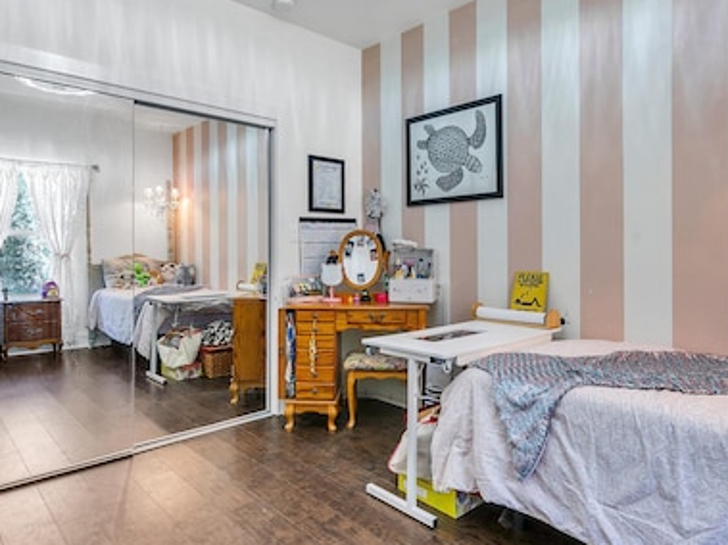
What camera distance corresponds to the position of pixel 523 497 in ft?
6.02

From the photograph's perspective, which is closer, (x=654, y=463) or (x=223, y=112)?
(x=654, y=463)

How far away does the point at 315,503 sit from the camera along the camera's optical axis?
232cm

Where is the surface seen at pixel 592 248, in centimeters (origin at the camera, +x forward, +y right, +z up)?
(280, 123, 12)

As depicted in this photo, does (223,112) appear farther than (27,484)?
Yes

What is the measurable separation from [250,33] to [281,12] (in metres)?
0.25

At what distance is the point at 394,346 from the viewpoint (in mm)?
2267

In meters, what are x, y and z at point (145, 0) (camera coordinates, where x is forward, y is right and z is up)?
(3.12, -1.21, 1.49)

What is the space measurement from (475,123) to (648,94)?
3.32 feet

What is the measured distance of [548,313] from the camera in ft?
9.34

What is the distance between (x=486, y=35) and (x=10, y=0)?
2.51 meters

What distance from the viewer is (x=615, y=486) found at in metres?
1.60

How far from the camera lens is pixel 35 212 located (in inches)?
119

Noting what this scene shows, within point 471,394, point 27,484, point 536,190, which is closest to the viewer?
point 471,394

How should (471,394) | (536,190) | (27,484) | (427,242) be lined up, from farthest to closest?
1. (427,242)
2. (536,190)
3. (27,484)
4. (471,394)

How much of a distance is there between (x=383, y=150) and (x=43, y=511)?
3.04m

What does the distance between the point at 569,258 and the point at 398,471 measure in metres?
1.50

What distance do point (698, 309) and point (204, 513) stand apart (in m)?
2.43

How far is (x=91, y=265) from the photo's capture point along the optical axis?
3.24 metres

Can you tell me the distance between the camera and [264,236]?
3.87 metres

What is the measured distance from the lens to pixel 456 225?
3.50m

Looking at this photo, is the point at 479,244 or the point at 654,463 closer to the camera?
the point at 654,463

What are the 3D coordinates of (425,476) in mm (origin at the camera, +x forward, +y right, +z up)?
(2301, 280, -931)
